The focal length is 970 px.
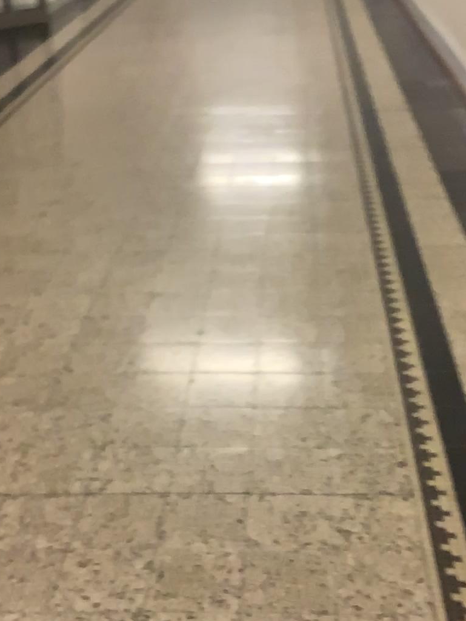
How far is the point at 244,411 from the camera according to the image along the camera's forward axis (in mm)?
2715

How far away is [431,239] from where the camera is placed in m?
3.83

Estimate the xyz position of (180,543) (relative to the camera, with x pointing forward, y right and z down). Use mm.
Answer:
(2213, -117, 523)

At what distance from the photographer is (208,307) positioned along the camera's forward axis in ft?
10.9

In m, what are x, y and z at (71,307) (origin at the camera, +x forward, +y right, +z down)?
(3.37, -0.56, -0.01)

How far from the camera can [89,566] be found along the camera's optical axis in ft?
7.07

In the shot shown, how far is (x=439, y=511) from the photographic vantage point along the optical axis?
89.8 inches

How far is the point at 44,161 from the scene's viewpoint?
4.93 meters

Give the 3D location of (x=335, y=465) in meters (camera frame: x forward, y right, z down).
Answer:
(2.47, 0.26, 0.39)

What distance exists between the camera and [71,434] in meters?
2.64

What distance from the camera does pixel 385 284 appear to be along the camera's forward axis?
11.4 feet

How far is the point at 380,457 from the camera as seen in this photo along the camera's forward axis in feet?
8.19
